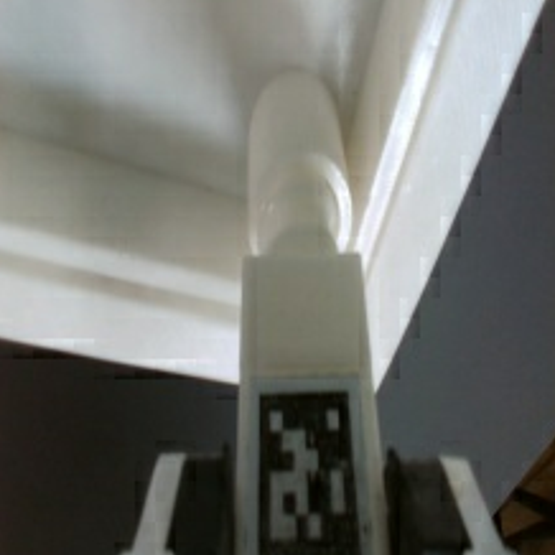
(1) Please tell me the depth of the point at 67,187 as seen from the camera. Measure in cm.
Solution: 13.3
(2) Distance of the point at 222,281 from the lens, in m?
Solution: 0.135
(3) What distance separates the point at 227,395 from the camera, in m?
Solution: 0.211
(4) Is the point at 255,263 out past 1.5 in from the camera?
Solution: Yep
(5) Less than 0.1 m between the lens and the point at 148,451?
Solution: Nope
